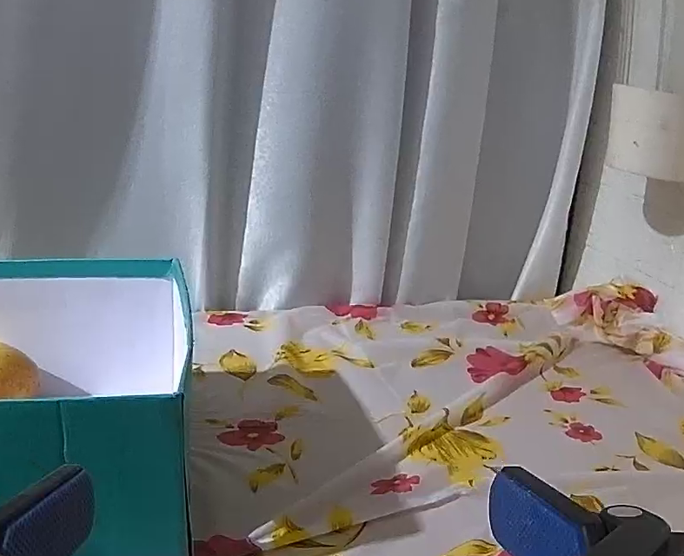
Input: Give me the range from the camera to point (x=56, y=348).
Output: About 45 cm.
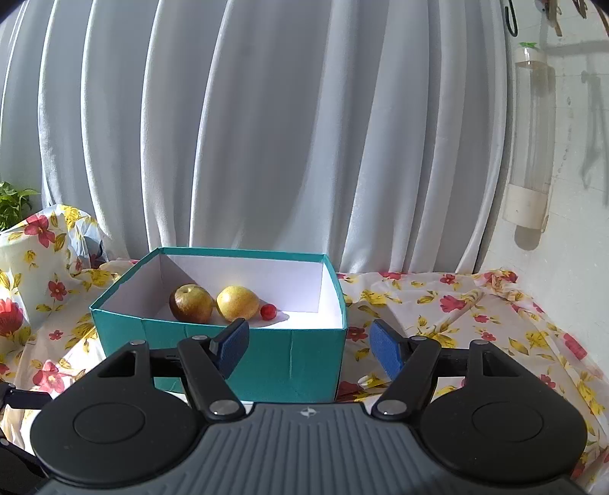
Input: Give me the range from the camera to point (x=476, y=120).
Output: About 55 cm.
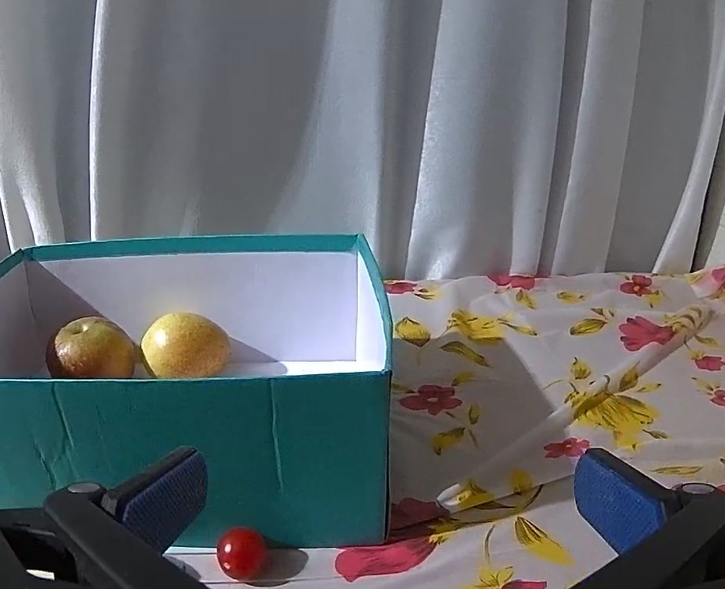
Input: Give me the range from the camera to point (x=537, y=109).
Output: About 57 cm.
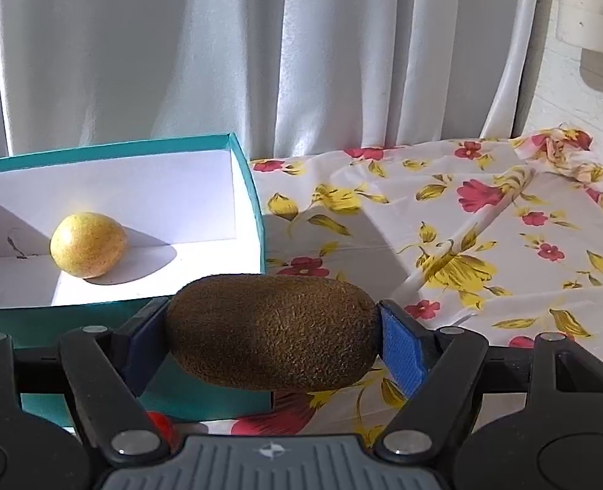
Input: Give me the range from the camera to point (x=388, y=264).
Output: About 42 cm.
